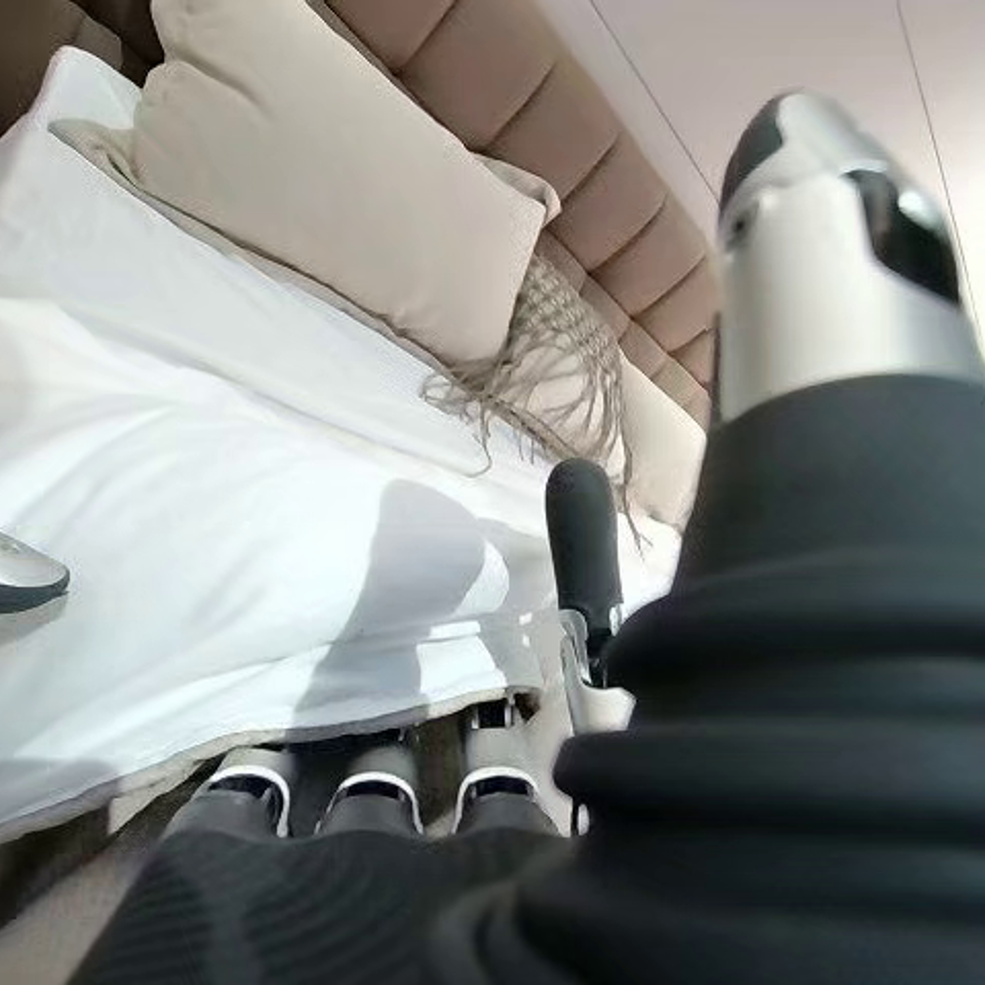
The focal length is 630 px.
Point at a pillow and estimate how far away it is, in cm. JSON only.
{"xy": [271, 134], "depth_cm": 70.2}
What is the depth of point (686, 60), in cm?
115.8
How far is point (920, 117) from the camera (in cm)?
125.4
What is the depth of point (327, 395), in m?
0.678
